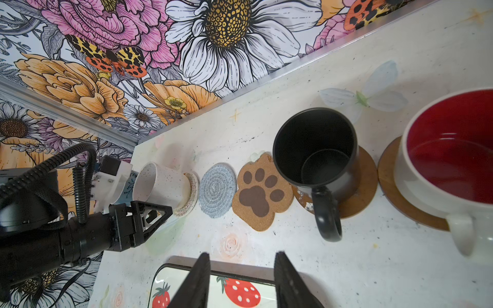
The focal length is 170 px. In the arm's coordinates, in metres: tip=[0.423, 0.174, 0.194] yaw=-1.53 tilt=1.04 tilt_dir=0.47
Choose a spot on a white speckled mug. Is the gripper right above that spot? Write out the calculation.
White speckled mug: pixel (160, 183)
Where the gripper would land: (318, 254)
Gap right in the image ~ -0.254 m
Gap up in the image ~ 0.116 m
Image right, in the arm's axes = (cos(yaw), sin(yaw)) = (cos(-1.53), sin(-1.53)) = (0.041, -0.999)
Image up, in the arm's axes = (-sin(yaw), cos(yaw)) = (0.999, 0.041)
Move = gap right * image right + gap up * image up = -0.254 * (0.041, -0.999) + 0.116 * (0.999, 0.041) = (0.105, 0.259) m
Goal = tip + move = (0.423, 0.174) + (0.105, 0.259) = (0.528, 0.433) m
Length of the move = sqrt(0.105**2 + 0.259**2) = 0.279 m
Lined up (within 0.02 m)? 0.279 >= 0.02, so no
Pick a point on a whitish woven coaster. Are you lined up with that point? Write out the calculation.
Whitish woven coaster: pixel (192, 195)
Where the gripper would land: (318, 254)
Gap right in the image ~ -0.259 m
Gap up in the image ~ 0.113 m
Image right, in the arm's axes = (cos(yaw), sin(yaw)) = (cos(-1.53), sin(-1.53)) = (0.041, -0.999)
Image up, in the arm's axes = (-sin(yaw), cos(yaw)) = (0.999, 0.041)
Move = gap right * image right + gap up * image up = -0.259 * (0.041, -0.999) + 0.113 * (0.999, 0.041) = (0.102, 0.263) m
Goal = tip + move = (0.423, 0.174) + (0.102, 0.263) = (0.525, 0.437) m
Length of the move = sqrt(0.102**2 + 0.263**2) = 0.282 m
Lined up (within 0.02 m)? 0.282 >= 0.02, so no
